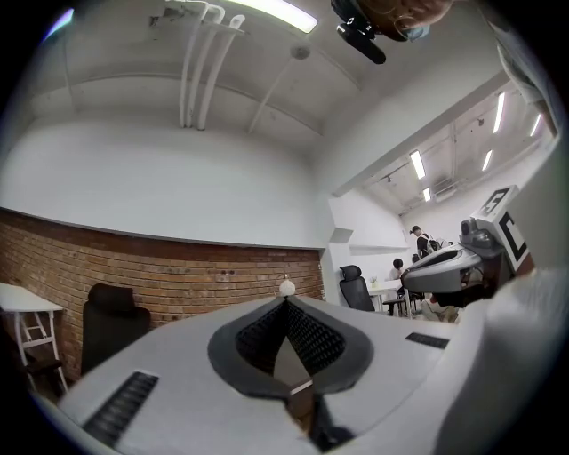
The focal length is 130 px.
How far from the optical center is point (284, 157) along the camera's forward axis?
195.1 cm

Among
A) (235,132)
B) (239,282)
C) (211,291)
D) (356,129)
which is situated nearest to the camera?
(211,291)

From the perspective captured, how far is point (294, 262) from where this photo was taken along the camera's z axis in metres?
1.474

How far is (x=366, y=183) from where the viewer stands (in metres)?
3.208

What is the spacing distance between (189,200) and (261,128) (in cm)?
161.9

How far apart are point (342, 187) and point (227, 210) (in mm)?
1464

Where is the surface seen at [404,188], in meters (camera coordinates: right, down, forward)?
(4.213, -1.366, 3.726)

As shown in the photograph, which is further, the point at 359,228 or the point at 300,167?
the point at 359,228

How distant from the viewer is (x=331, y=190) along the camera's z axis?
5.894 ft

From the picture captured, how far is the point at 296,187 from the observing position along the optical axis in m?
1.796

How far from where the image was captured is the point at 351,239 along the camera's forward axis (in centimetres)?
203.1

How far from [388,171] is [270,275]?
3.762 m

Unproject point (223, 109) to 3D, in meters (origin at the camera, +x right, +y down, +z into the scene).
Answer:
(-0.869, -1.635, 1.396)

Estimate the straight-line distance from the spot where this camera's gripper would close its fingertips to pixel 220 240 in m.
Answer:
1.041

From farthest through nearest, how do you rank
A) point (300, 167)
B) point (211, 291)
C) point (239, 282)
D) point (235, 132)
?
1. point (300, 167)
2. point (235, 132)
3. point (239, 282)
4. point (211, 291)

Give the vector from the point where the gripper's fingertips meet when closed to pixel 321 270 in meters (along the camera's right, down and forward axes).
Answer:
(0.440, 0.502, 1.518)

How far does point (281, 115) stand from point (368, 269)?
2999 mm

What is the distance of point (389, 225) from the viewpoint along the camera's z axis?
3716mm

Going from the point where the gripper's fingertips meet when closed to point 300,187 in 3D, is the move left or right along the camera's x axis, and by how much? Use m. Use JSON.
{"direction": "right", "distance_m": 0.202}

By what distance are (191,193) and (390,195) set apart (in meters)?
5.348

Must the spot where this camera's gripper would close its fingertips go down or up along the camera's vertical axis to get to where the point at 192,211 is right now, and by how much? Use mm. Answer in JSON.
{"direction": "up", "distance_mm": 185}

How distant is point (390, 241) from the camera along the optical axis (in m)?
3.199

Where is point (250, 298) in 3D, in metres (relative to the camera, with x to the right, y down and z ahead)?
(-0.315, 0.625, 1.071)

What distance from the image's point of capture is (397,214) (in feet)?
17.012

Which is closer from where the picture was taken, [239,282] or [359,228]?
[239,282]

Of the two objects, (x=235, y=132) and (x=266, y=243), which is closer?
(x=266, y=243)

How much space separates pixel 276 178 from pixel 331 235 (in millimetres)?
997
